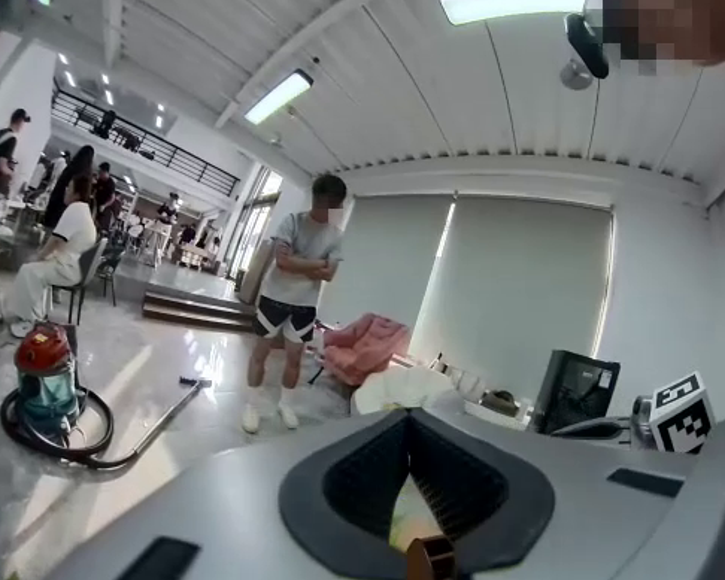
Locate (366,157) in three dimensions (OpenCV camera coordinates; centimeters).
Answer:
(0.3, -190.5, 300.6)

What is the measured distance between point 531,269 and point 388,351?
5.466 ft

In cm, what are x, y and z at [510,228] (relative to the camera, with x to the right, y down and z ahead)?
(153.6, -67.0, 201.1)

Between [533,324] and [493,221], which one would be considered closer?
[533,324]

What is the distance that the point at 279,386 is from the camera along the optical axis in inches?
78.54

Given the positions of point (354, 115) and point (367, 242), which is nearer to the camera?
point (354, 115)

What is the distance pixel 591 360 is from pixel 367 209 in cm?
329.6

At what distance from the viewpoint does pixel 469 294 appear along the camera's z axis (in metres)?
2.16

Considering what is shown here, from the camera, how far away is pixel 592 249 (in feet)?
4.72

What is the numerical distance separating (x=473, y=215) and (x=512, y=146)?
861 millimetres

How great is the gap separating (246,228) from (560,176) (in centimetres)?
668.3

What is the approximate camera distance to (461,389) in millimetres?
1785

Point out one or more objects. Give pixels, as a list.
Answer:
- box (431, 577)

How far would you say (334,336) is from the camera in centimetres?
235.9

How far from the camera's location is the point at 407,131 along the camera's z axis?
7.255 feet

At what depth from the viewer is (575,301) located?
4.858ft

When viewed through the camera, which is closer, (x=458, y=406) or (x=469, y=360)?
(x=458, y=406)

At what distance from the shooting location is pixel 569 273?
1.56 m
